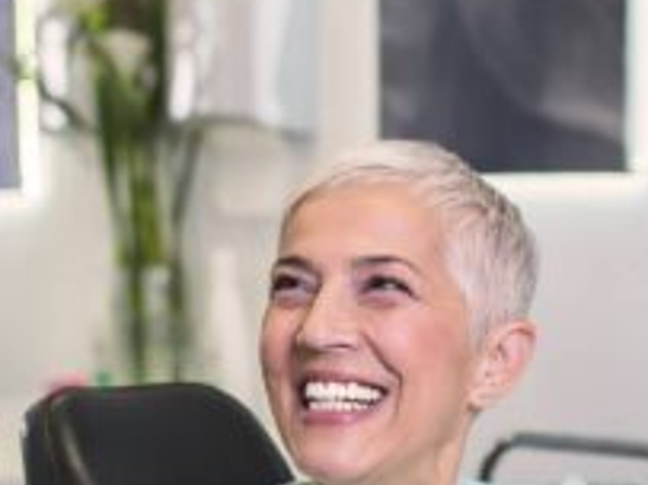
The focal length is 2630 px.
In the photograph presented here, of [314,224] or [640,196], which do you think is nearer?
[314,224]

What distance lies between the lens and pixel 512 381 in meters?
2.13

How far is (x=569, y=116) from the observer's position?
3647 mm

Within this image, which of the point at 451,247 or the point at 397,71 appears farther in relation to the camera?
the point at 397,71

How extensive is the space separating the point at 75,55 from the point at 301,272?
6.18 ft

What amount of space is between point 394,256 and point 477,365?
12cm

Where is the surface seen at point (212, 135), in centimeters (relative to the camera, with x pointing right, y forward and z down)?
(-17, 404, -16)

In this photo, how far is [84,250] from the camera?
13.0ft

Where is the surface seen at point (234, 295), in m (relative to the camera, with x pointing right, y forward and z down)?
(-0.13, 3.94, 0.08)

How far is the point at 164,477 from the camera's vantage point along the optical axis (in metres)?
2.18

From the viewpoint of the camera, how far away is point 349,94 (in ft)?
13.0

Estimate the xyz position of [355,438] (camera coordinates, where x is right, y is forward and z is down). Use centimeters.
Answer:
(2, 200, 15)

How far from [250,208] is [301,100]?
7.4 inches

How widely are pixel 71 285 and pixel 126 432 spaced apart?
1.78m

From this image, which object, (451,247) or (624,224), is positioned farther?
(624,224)

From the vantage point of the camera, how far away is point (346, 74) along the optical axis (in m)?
3.97

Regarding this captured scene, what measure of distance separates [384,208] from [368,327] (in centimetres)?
10

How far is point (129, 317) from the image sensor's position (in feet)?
13.0

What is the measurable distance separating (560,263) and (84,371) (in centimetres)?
74

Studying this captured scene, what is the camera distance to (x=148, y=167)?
399 centimetres

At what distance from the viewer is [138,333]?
13.0ft
